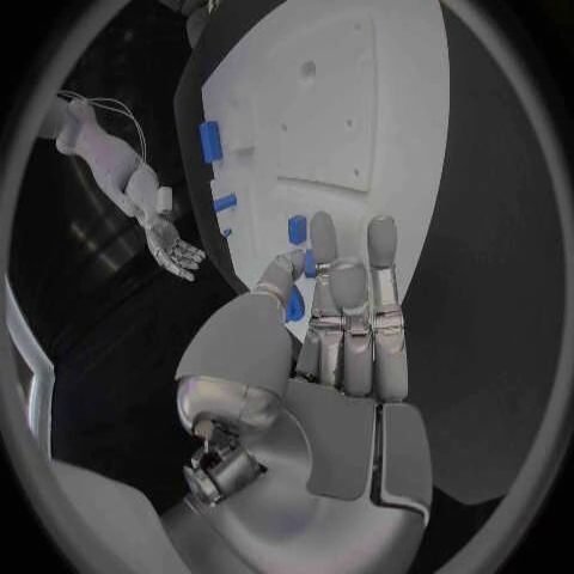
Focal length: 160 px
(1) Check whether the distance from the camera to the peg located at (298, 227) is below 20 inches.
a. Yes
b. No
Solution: a
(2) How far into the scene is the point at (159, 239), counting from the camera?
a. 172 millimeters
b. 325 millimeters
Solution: b
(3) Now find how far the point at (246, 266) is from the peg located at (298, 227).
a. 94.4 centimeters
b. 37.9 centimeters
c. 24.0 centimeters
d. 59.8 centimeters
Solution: c
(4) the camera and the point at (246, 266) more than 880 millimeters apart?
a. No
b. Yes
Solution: a
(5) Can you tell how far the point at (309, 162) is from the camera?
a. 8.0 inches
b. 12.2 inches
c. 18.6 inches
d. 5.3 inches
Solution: d
